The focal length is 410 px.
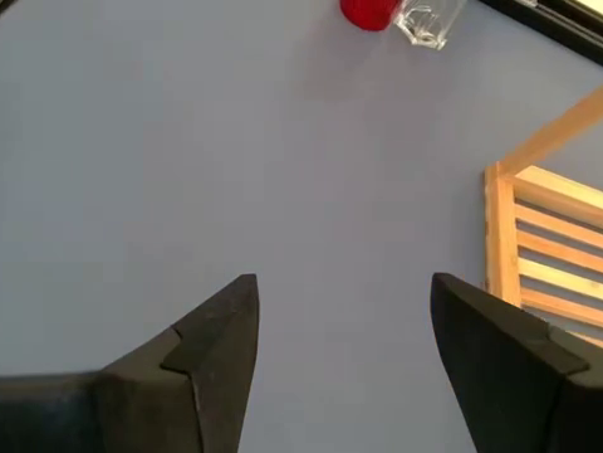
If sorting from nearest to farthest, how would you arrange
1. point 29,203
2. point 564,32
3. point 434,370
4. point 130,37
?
1. point 29,203
2. point 434,370
3. point 130,37
4. point 564,32

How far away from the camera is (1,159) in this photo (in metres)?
0.258

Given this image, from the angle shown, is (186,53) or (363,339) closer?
(363,339)

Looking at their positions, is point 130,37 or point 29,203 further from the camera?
point 130,37

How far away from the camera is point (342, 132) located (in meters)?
0.350

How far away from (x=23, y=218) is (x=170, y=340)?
0.233 m

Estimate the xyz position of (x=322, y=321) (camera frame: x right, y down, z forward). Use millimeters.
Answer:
(14, 65, 279)

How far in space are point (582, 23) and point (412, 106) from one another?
33.9 centimetres

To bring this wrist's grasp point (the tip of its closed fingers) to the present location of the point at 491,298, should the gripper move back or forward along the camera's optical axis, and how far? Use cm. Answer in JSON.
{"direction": "back", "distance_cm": 2.1}

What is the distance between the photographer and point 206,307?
8.4cm

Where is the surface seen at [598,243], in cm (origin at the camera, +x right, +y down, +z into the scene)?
(28.4, 1.6, 38.7)

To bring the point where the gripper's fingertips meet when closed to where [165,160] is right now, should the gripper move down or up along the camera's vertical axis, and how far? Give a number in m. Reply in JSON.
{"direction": "up", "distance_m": 0.066}

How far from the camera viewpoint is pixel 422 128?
38.1 centimetres

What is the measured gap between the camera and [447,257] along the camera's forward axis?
1.089 ft

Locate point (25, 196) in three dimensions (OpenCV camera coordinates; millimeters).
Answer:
(-172, -18, 253)

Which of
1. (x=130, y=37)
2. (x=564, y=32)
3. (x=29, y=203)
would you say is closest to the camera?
(x=29, y=203)

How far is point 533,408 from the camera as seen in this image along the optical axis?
6.5 cm

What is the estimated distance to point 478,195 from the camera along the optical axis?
1.212ft

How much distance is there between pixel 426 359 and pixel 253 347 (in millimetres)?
229

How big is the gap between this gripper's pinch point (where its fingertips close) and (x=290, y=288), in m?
0.175

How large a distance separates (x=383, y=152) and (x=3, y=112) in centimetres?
28.3

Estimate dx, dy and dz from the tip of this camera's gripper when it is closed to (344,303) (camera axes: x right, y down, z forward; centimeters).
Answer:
(2.0, 3.6, 18.0)

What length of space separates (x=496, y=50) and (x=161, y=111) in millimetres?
386

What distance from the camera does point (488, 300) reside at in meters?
0.087

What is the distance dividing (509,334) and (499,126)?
40.1 centimetres

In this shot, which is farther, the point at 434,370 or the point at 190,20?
the point at 190,20

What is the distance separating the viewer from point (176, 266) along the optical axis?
265 mm
